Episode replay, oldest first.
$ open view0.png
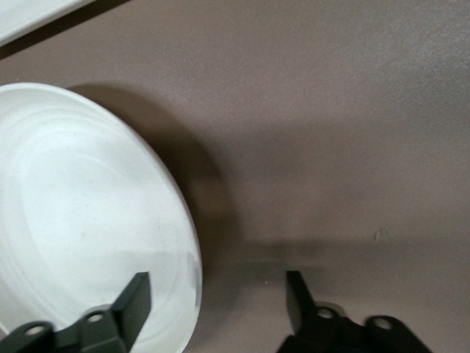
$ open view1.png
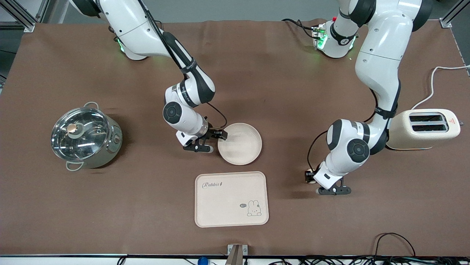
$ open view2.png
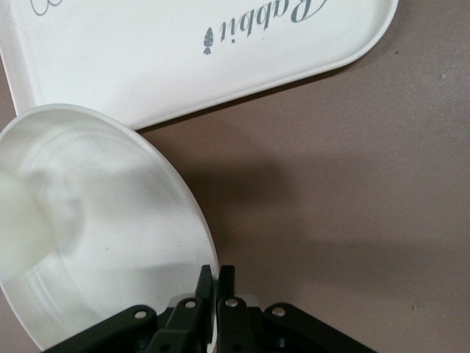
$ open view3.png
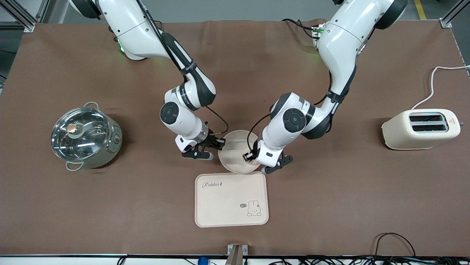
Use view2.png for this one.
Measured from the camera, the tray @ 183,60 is 19 cm away.
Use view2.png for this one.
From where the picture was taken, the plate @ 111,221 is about 20 cm away.
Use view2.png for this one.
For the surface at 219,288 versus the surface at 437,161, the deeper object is the surface at 437,161.
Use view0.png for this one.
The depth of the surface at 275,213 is 15 cm.
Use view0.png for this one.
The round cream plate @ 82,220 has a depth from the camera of 18 cm.
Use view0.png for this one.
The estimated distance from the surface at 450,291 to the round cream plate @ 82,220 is 21 cm.
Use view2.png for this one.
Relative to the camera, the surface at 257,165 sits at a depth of 19 cm.
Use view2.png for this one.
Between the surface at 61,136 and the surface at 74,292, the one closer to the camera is the surface at 61,136.
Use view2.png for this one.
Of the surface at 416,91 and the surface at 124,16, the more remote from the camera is the surface at 124,16.
